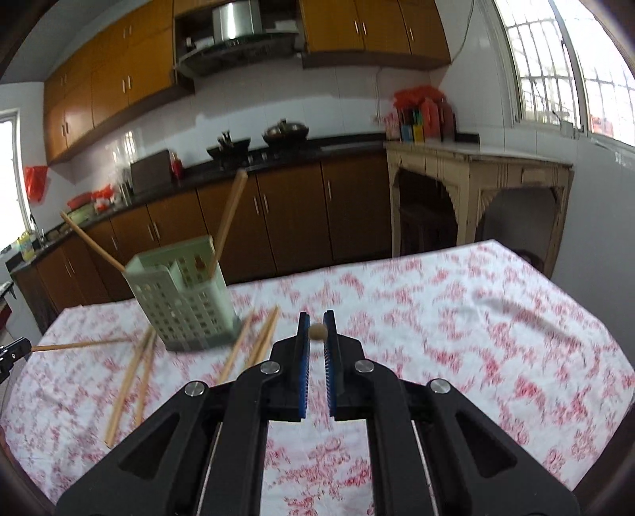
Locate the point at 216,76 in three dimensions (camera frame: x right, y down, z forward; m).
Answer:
(-0.807, -1.445, 1.428)

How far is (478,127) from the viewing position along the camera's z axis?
51.17 inches

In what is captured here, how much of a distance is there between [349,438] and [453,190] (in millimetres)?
827

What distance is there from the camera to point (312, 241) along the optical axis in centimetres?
155.9

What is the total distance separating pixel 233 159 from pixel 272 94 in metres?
0.662

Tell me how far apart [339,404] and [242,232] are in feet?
4.881

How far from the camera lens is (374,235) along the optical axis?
1.597m

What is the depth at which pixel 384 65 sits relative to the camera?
1509mm

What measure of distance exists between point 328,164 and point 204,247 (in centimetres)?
118.5

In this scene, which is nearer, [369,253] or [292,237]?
[292,237]

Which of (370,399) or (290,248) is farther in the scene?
(290,248)

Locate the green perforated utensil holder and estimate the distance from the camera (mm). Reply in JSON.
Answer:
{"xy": [187, 298], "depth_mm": 275}

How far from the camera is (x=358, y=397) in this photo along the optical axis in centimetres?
6.9

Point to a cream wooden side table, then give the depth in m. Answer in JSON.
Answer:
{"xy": [476, 191], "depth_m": 0.662}

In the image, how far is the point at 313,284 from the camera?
0.437m

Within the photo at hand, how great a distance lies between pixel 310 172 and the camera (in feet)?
4.455

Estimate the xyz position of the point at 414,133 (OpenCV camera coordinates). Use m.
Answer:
(0.760, -0.970, 1.628)

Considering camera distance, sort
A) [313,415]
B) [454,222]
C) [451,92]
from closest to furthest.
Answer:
1. [313,415]
2. [454,222]
3. [451,92]

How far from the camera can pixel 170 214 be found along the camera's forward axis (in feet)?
4.369
